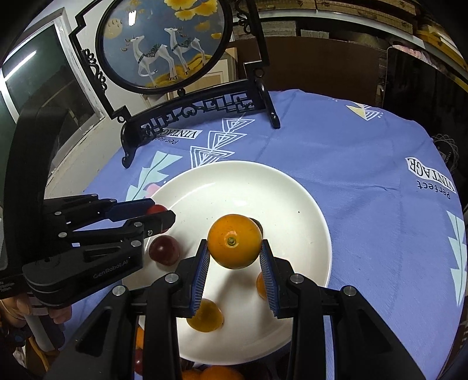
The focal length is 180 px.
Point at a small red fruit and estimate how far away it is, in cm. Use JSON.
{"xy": [164, 248], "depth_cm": 19.1}
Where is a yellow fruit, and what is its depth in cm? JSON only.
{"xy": [208, 318], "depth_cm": 13.8}
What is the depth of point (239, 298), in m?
0.172
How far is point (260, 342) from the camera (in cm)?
12.9
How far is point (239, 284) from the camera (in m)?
0.182
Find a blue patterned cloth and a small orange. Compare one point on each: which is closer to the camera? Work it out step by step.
Blue patterned cloth: pixel (377, 177), depth ≈ 21.4 cm
Small orange: pixel (234, 238), depth ≈ 10.2 cm
Comparison: 10.2 < 21.4
Closer: small orange
